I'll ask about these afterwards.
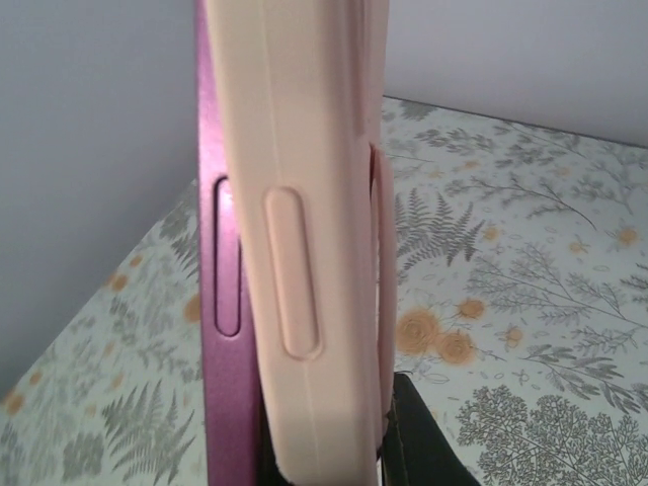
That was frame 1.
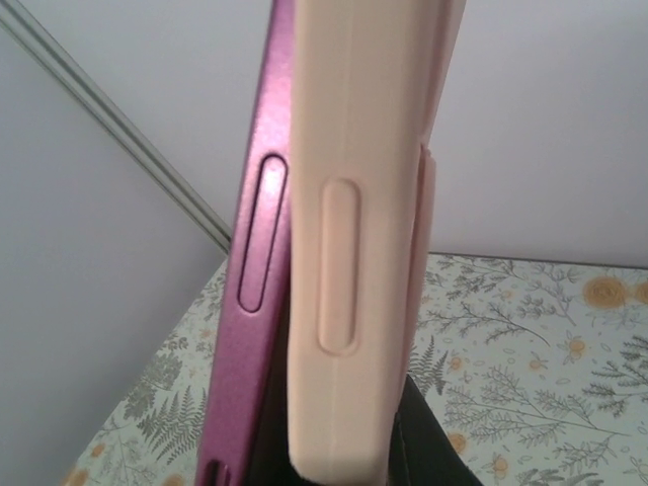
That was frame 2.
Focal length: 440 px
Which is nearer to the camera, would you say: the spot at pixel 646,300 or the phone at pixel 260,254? phone at pixel 260,254
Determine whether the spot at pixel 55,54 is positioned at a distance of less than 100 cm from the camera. Yes.
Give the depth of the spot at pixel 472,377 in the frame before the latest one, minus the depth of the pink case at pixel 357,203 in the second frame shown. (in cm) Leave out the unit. 31.1
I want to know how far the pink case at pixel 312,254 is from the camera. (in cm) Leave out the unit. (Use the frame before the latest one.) 4.2
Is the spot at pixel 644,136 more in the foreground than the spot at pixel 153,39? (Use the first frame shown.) Yes.
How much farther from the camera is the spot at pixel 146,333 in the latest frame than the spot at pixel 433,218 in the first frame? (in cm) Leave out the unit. 30.2
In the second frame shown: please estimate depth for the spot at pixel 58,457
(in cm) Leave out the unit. 67.1
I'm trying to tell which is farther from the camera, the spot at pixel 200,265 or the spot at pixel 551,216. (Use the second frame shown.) spot at pixel 200,265
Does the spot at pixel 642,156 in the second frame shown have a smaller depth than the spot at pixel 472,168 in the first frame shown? Yes.
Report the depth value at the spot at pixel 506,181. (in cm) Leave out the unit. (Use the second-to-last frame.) 43.7
